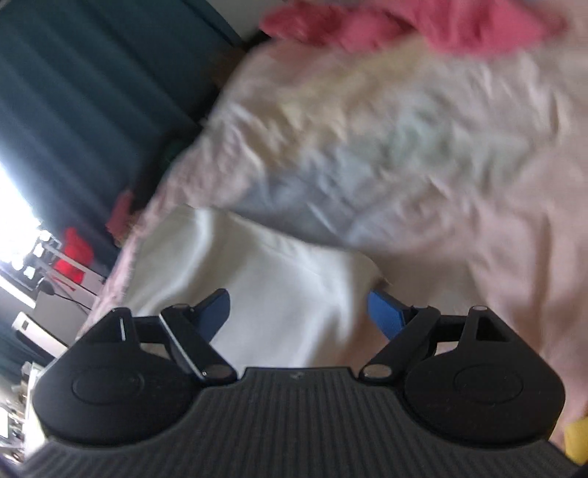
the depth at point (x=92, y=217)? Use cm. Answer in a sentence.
Point (x=92, y=217) is at a depth of 125.4 cm.
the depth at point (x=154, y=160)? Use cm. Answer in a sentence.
Point (x=154, y=160) is at a depth of 122.9 cm.
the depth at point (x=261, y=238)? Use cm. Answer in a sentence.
Point (x=261, y=238) is at a depth of 30.0 cm.
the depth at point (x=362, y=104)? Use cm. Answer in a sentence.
Point (x=362, y=104) is at a depth of 36.2 cm.
